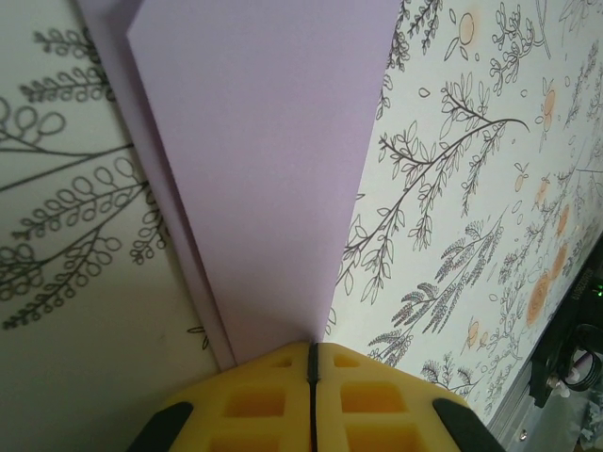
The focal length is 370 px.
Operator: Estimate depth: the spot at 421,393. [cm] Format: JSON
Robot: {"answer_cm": 6.6}
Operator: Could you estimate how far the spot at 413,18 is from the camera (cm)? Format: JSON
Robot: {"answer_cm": 9.3}
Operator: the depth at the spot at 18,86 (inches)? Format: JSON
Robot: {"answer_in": 1.8}
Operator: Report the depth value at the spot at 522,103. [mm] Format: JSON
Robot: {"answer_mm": 153}
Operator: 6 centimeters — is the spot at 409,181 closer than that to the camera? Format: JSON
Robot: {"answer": false}
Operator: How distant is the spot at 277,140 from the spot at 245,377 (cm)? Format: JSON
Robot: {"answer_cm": 4.7}
